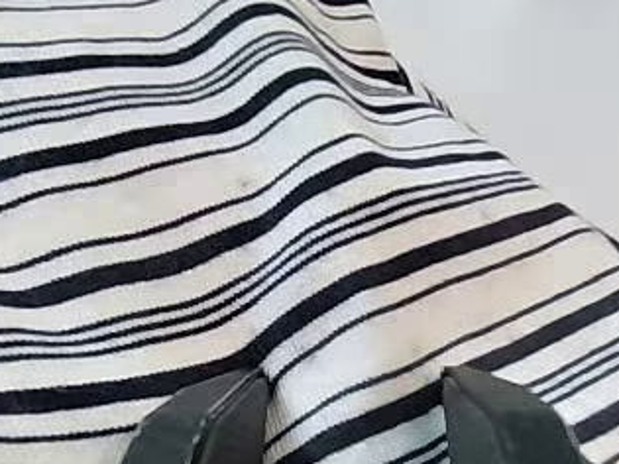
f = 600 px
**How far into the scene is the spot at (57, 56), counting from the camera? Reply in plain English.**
Estimated at 138 mm.

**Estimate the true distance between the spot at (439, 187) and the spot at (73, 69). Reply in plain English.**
Roughly 79 mm in a straight line.

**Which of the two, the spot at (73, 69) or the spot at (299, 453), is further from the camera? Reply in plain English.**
The spot at (73, 69) is the more distant one.

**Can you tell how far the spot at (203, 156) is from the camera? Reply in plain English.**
Roughly 127 mm from the viewpoint.

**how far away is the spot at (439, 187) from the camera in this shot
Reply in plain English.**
The depth is 128 mm.

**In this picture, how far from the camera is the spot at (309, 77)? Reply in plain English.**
The depth is 135 mm.

